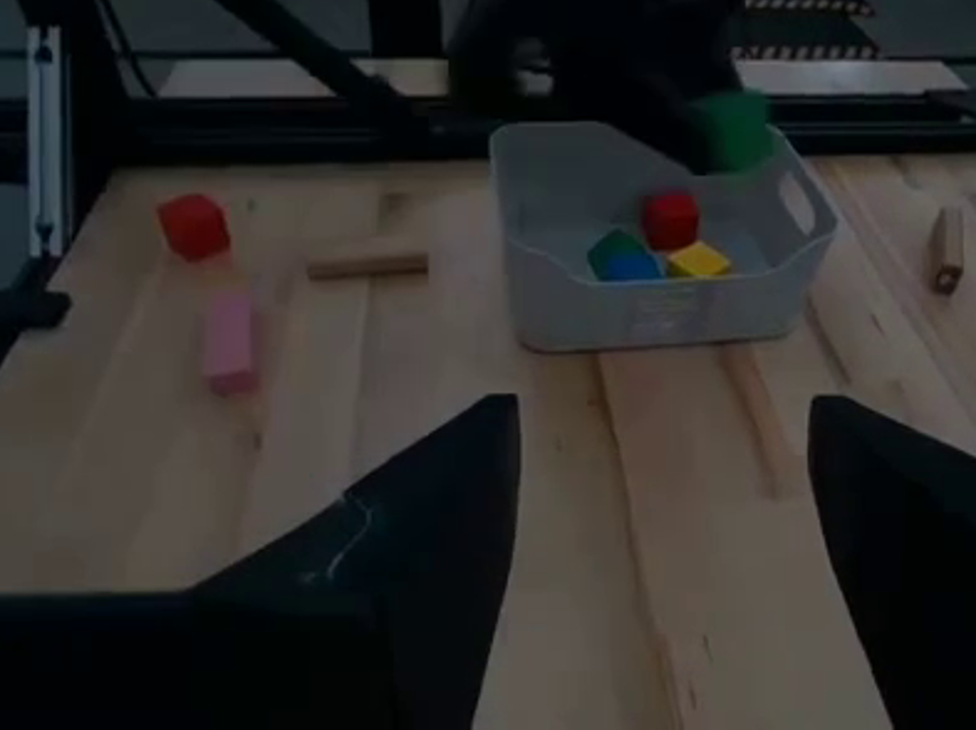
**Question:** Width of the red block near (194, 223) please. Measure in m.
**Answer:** About 0.038 m.

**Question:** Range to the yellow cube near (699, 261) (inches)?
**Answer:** About 19.5 in.

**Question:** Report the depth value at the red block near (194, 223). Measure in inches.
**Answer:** About 20.1 in.

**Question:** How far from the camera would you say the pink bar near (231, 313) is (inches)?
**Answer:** About 18.4 in.

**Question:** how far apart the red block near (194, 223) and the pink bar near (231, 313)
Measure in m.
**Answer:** About 0.081 m.

